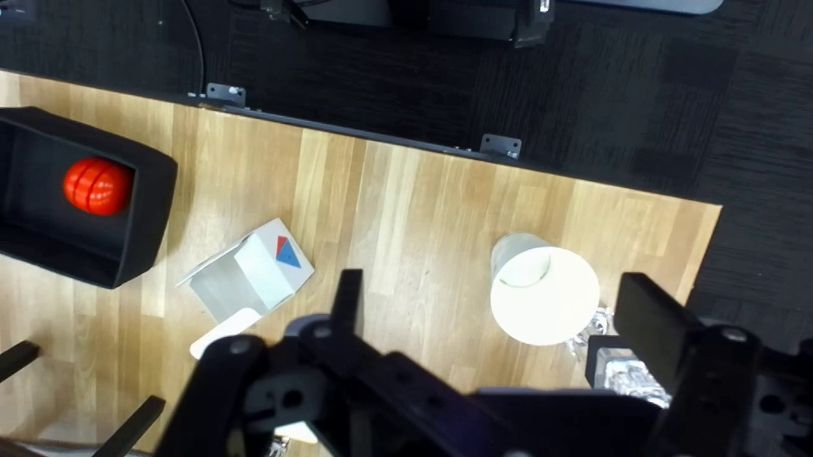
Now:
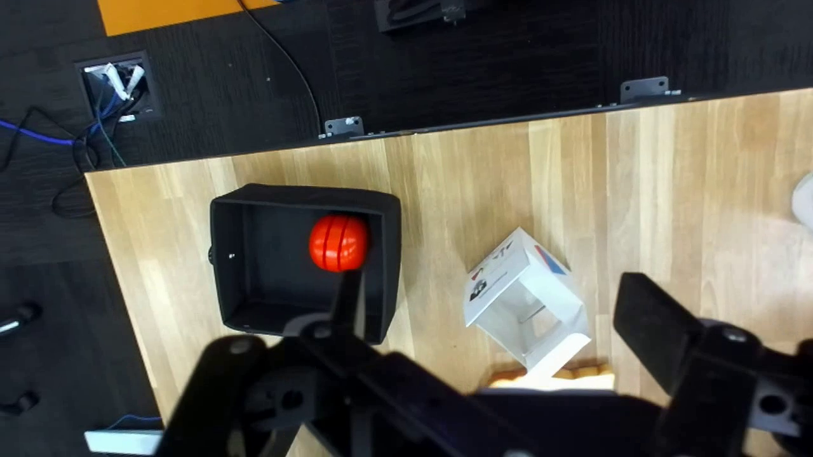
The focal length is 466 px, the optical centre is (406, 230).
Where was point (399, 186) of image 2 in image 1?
[180, 152]
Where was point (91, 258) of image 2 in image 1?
out of view
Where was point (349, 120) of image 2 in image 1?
[233, 90]
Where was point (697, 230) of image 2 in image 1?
[420, 259]
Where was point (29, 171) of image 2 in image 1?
out of view
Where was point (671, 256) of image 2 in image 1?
[397, 276]
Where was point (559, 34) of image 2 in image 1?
[443, 74]
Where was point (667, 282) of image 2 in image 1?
[390, 297]
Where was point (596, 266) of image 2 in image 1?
[334, 269]
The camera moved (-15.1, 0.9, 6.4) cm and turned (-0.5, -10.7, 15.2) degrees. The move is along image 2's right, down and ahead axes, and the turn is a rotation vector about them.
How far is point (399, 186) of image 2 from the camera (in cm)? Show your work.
In image 1: (180, 152)
Lens distortion: small
Corrected for the turn = (180, 152) rotated by (0.5, 10.7, -15.2) degrees = (267, 200)
Parallax in x = 267 - 399 = -132 px
Pixels from centre = 267 - 406 = -139 px
Depth = (focal length · move right - pixels from centre · move ahead) / parallax = (466 · (-15.1) - (-139) · 6.4) / (-132) = (-7036.6 - (-889.6)) / (-132) = -6147 / (-132) = 46.6 cm
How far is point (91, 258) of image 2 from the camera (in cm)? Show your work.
In image 1: out of view, so can't triangulate
Estimated depth ≈ 148.9 cm
